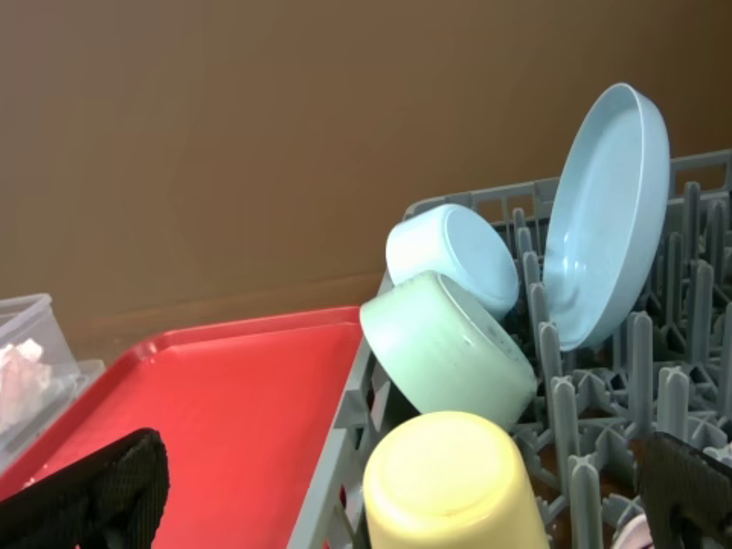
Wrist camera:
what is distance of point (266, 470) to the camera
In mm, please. Approximately 368 millimetres
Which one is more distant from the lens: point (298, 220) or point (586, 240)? Point (298, 220)
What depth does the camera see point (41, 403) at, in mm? Approximately 512 millimetres
